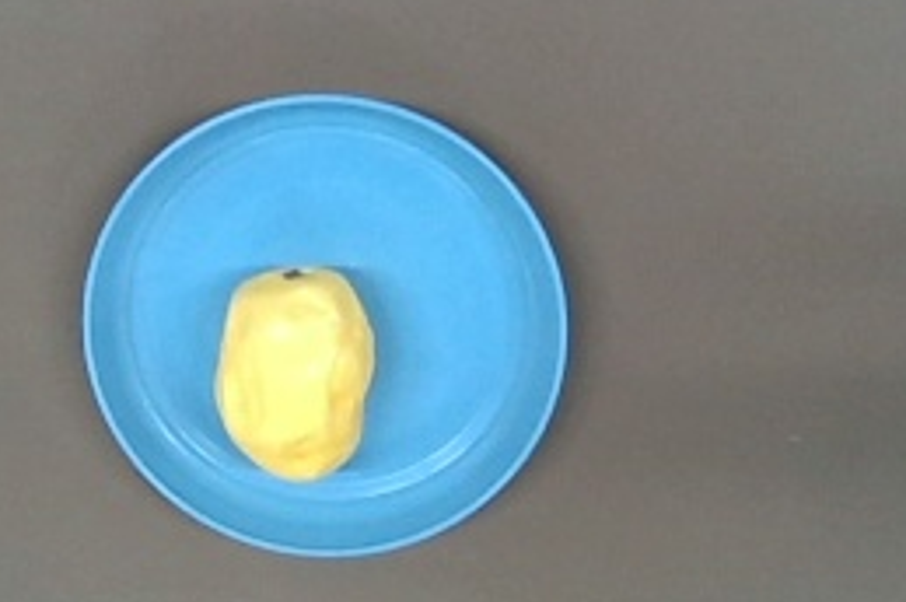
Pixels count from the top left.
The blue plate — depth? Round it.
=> approximately 56 centimeters
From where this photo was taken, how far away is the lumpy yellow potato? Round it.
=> approximately 52 centimeters
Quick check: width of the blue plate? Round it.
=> approximately 20 centimeters
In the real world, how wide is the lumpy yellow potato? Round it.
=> approximately 6 centimeters
